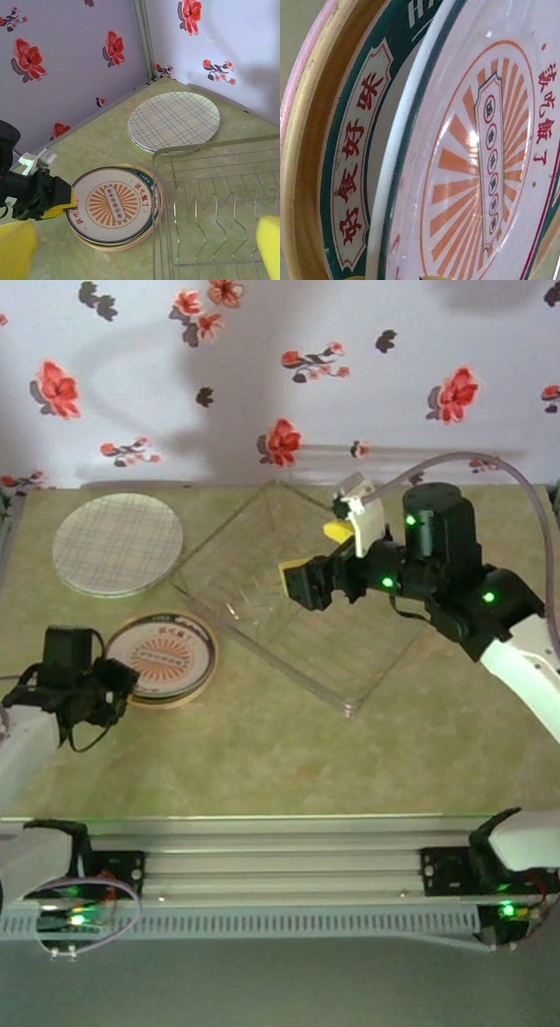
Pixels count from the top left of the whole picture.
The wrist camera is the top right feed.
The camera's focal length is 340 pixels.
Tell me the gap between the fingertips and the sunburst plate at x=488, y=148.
7.4 cm
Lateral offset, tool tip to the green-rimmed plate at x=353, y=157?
left: 1.4 cm
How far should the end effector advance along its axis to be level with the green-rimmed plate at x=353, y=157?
3.0 cm
